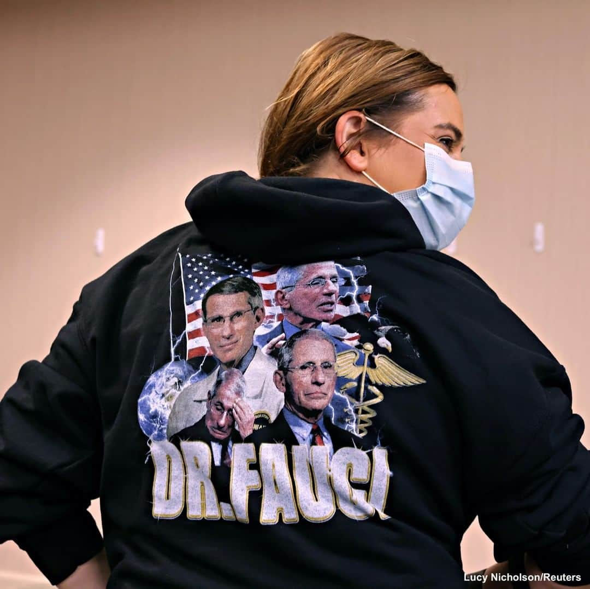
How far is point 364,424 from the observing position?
0.82 metres

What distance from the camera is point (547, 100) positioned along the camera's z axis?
9.07 ft

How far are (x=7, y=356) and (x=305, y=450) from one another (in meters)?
3.05

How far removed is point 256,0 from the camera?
3.31m

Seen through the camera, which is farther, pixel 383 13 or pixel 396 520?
pixel 383 13

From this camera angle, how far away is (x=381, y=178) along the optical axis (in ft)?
3.48

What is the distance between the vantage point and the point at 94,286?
41.3 inches

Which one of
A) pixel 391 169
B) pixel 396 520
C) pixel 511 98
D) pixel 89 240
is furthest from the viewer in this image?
pixel 89 240

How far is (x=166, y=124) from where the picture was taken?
11.2 feet

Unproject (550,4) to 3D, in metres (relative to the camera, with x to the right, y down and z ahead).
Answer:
(0.99, -1.12, 2.80)

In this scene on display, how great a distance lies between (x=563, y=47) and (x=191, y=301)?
2.38 m

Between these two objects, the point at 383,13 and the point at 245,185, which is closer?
the point at 245,185

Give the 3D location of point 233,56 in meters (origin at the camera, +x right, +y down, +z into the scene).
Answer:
(-0.28, -1.09, 3.33)

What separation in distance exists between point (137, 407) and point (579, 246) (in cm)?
221

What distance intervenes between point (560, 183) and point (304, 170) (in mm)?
1951

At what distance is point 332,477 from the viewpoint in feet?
2.67

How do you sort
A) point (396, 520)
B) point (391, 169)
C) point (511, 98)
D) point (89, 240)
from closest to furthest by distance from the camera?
1. point (396, 520)
2. point (391, 169)
3. point (511, 98)
4. point (89, 240)

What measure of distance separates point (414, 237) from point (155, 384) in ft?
1.22

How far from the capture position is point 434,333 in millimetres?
822

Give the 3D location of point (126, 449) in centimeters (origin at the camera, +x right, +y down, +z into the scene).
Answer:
(-21, 20, 92)

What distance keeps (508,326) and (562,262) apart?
2.01 meters

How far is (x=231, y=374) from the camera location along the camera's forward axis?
879 millimetres
